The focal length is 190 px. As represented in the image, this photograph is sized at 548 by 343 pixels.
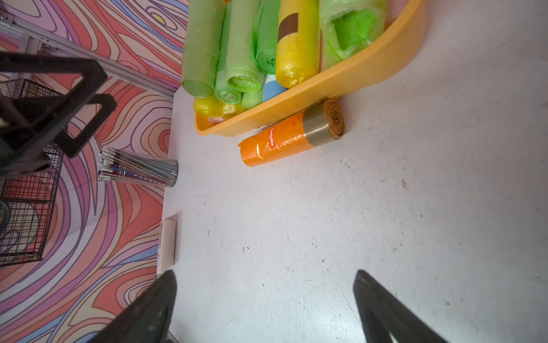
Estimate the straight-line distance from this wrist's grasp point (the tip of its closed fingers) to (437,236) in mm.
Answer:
155

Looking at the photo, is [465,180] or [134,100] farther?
[134,100]

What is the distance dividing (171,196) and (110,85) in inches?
16.53

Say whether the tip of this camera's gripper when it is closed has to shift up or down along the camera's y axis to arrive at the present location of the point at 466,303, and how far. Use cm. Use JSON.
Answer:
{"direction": "down", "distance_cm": 4.1}

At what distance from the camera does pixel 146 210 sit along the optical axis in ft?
2.203

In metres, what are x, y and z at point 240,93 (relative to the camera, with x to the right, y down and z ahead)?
(-0.039, -0.115, 0.306)

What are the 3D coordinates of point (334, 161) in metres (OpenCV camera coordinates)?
(0.085, -0.012, 0.233)

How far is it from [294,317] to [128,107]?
0.780m

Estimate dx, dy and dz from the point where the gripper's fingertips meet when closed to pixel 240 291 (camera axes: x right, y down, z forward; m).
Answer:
(-0.041, 0.136, 0.226)

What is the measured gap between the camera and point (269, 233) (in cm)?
29.3

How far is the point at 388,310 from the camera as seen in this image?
0.231ft

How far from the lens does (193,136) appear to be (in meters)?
0.553

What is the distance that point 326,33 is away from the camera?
0.165 meters

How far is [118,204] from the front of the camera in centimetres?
62.0

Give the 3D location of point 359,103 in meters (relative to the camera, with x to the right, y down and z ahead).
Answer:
(0.109, -0.072, 0.220)

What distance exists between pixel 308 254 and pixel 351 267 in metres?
0.053

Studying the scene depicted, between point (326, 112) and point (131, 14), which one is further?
point (131, 14)

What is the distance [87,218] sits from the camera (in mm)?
566

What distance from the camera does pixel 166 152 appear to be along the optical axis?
74.9 centimetres

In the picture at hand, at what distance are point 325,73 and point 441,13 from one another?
121mm

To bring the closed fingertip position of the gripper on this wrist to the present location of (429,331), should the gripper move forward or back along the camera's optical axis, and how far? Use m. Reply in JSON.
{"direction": "back", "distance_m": 0.035}

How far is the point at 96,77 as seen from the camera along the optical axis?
16.1 cm

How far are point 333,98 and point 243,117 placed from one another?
115 millimetres

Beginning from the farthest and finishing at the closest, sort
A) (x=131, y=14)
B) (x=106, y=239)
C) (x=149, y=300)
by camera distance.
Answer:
(x=106, y=239) → (x=131, y=14) → (x=149, y=300)

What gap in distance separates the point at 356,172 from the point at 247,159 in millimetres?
157

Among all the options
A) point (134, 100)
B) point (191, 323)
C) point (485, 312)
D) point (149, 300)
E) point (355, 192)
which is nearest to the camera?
point (149, 300)

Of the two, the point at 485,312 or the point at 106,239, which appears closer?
the point at 485,312
